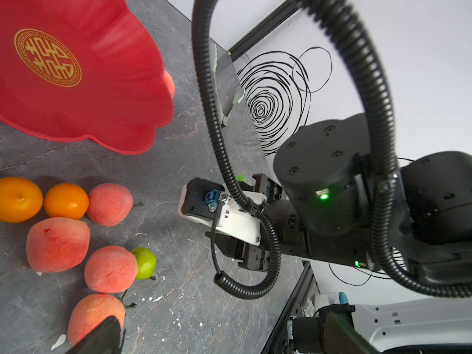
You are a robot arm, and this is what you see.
What left-right and up-down translation of the end effector aligns it with the red scalloped fruit bowl near <58, 64>, leaving depth alone?
A. 182 millimeters to the left and 102 millimeters down
B. 182 millimeters to the left and 102 millimeters up
C. 182 millimeters to the right and 102 millimeters down
D. 182 millimeters to the right and 102 millimeters up
=> B
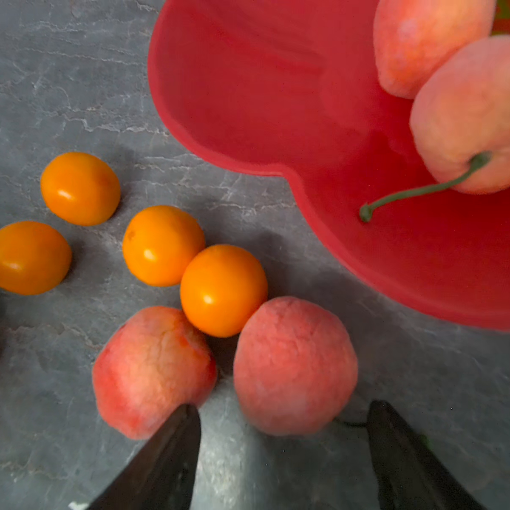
What left-right and up-down translation of the end effector aligns it with the peach near <153, 369>, leaving depth alone?
A. 41 millimeters to the left and 17 millimeters up
B. 41 millimeters to the right and 17 millimeters up
=> A
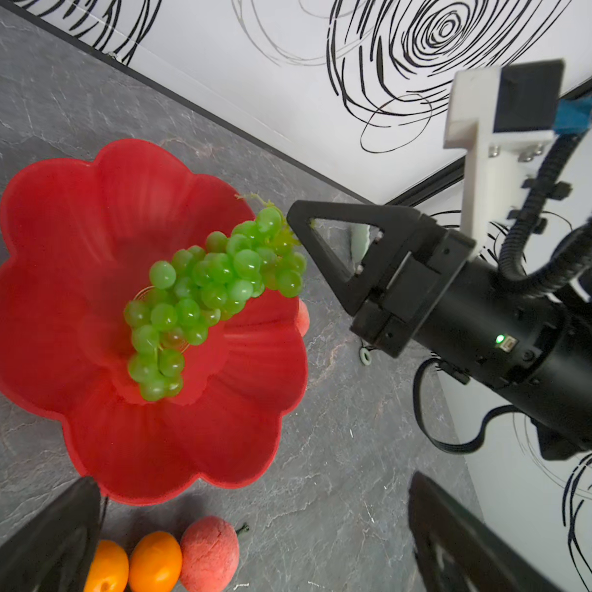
What left-right and up-down translation of the end effector aligns it with the red fruit bowl near <102, 216>, leaving depth alone?
A. 117 millimeters to the left and 26 millimeters down
B. 117 millimeters to the right and 26 millimeters down
C. 117 millimeters to the right and 26 millimeters up
D. 117 millimeters to the left and 26 millimeters up
=> D
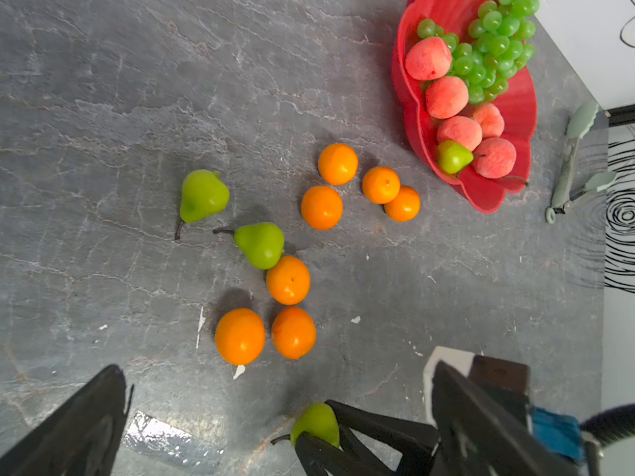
What left-right and up-down translation of the end effector aligns it with the small green fruit near <317, 422>, leaving depth alone?
A. 26 millimeters to the right and 149 millimeters up
B. 26 millimeters to the right and 149 millimeters down
C. 26 millimeters to the left and 149 millimeters up
D. 26 millimeters to the left and 149 millimeters down
=> B
